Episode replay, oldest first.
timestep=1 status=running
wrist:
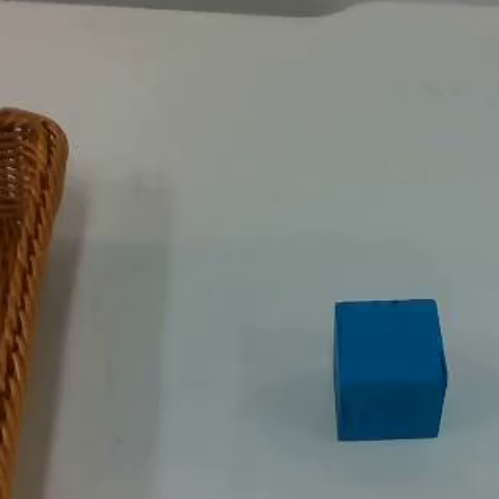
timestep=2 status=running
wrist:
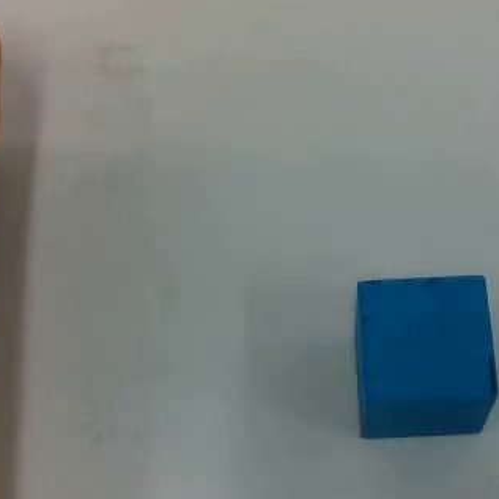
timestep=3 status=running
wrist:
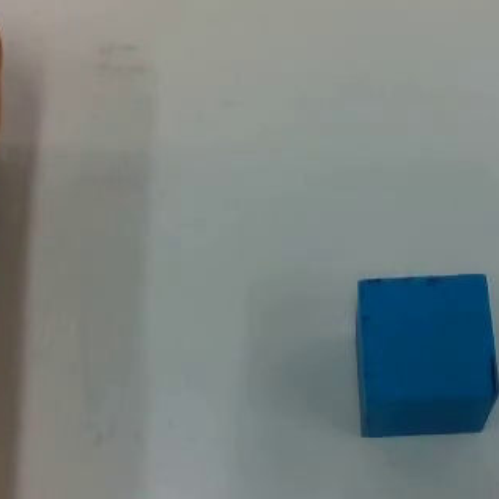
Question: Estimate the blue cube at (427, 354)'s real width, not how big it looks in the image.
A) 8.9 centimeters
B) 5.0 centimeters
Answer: B

